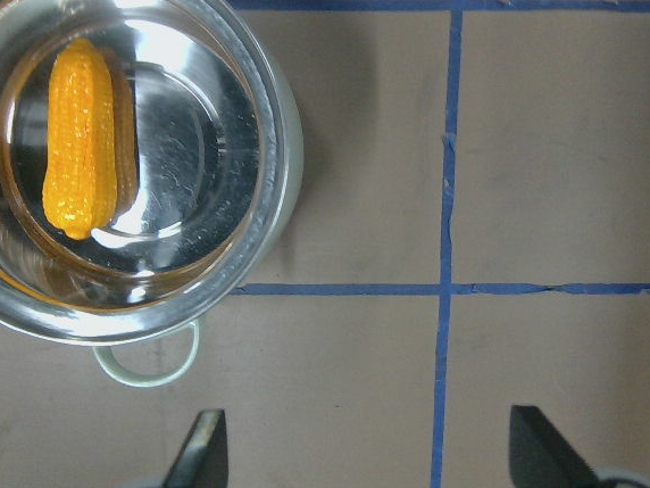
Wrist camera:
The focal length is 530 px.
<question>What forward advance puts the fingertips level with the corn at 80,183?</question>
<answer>0.208 meters</answer>
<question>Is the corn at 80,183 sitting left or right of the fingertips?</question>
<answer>Left</answer>
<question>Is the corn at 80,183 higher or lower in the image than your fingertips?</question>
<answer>Higher</answer>
